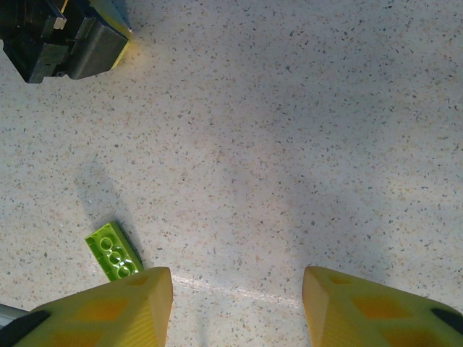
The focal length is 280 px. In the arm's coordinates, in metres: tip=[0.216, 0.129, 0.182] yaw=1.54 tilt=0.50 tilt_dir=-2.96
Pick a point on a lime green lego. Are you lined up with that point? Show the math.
Lime green lego: pixel (110, 247)
Spot straight below the gripper: (257, 218)
Error right in the picture ≈ -0.139 m
Error up in the picture ≈ -0.028 m
Picture right, in the arm's axes = (cos(yaw), sin(yaw)) = (cos(1.54), sin(1.54)) = (0.031, 1.000)
Picture up, in the arm's axes = (-sin(yaw), cos(yaw)) = (-1.000, 0.031)
Move = error right * picture right + error up * picture up = -0.139 * (0.031, 1.000) + (-0.028) * (-1.000, 0.031) = (0.024, -0.140) m
Goal = tip + move = (0.216, 0.129) + (0.024, -0.140) = (0.240, -0.011) m
Length of the move = sqrt(0.024^2 + (-0.140)^2) = 0.142 m
Lined up (within 0.02 m)? 0.142 >= 0.02, so no
